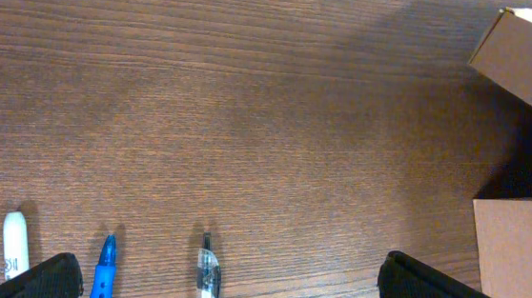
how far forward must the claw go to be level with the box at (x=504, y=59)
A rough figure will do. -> 14cm
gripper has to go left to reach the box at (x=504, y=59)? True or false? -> false
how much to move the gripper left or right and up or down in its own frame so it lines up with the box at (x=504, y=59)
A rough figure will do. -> right by 18cm / up by 4cm
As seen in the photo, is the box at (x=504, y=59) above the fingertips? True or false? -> true
